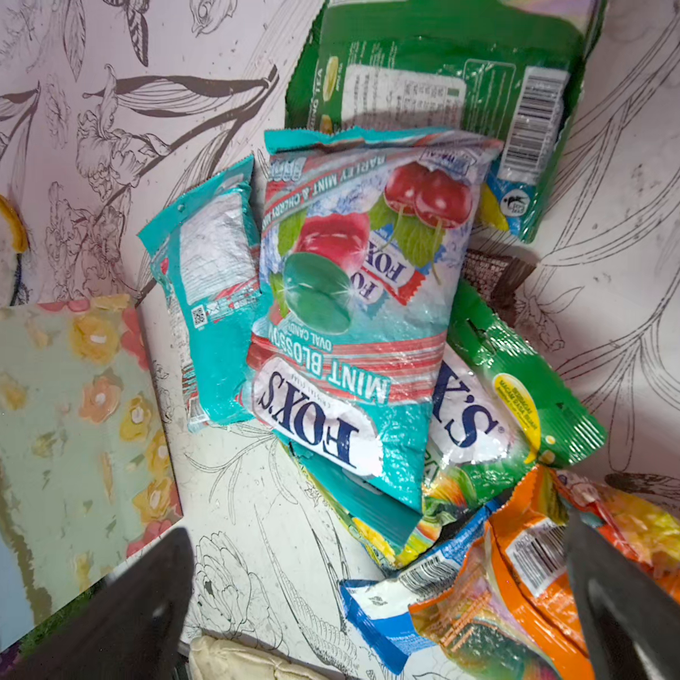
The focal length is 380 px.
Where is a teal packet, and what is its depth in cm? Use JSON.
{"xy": [200, 239], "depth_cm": 25.3}
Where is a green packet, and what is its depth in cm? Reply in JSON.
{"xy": [468, 64], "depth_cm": 14.9}
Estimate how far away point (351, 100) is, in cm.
18.0
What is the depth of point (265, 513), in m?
0.309
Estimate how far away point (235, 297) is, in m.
0.245
